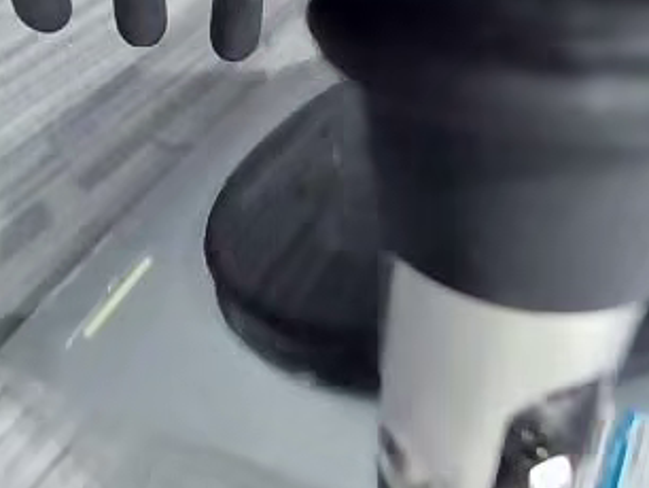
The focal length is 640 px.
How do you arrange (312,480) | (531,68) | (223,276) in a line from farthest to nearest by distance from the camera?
(223,276)
(312,480)
(531,68)

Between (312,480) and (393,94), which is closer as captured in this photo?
(393,94)

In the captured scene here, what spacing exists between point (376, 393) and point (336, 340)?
35 mm

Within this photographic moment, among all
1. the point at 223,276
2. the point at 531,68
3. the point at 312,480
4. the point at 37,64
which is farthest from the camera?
the point at 37,64

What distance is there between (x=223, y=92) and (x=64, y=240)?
11.67 inches

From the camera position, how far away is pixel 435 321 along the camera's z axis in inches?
2.94

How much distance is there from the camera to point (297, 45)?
0.935 meters

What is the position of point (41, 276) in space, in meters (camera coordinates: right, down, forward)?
(-0.295, 0.036, 0.641)

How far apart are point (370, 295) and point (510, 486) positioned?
1.039ft

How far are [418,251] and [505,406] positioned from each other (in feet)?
0.070

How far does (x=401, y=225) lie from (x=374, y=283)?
342 millimetres

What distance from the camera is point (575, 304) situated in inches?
2.63

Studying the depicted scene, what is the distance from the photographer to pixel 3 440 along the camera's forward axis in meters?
0.617

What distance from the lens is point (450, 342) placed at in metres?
0.075

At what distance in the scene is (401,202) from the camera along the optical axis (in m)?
0.066

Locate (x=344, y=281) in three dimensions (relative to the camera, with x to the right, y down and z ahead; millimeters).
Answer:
(11, 23, 422)

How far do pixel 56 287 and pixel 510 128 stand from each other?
2.210ft

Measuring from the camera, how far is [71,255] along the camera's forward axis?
666 mm

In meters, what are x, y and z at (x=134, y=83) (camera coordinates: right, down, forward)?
(-0.225, -0.189, 0.722)

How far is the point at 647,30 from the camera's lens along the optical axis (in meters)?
0.049

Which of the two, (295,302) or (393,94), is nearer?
(393,94)

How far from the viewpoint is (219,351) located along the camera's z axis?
1.522 ft

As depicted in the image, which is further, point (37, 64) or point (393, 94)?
point (37, 64)
